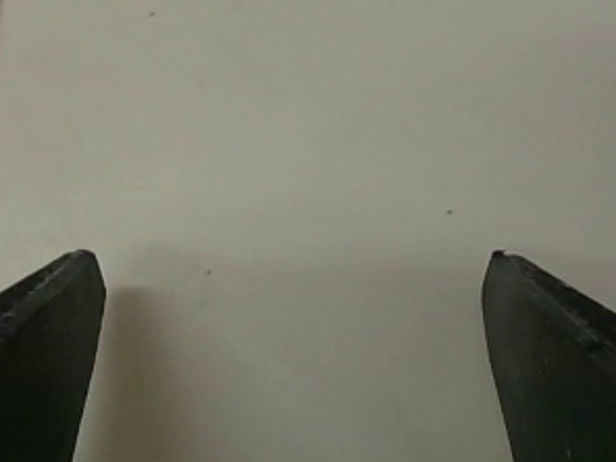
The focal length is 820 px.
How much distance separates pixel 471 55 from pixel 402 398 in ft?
0.23

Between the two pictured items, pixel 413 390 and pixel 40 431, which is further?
pixel 413 390

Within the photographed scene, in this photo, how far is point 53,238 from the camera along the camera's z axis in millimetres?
162

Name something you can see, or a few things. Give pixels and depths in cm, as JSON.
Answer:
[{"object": "drawer box", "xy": [361, 117], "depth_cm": 16.4}]

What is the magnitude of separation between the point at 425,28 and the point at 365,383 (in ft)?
0.24

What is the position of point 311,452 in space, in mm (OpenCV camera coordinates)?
(0, 38, 146)

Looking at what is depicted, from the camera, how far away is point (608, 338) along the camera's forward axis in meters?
0.10

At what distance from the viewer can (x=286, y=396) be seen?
149 mm

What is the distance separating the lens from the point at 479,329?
0.495 feet

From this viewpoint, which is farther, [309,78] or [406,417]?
[309,78]

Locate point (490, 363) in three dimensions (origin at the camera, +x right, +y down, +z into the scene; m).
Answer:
(0.032, 0.023, 0.148)

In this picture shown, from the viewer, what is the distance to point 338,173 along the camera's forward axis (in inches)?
6.33

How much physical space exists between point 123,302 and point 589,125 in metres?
0.10

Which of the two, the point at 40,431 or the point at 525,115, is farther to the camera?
the point at 525,115

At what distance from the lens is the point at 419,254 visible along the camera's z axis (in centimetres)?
15.5

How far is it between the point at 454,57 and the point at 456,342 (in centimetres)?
5.8

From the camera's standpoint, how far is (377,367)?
0.15 m

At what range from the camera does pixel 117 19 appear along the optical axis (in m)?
0.18
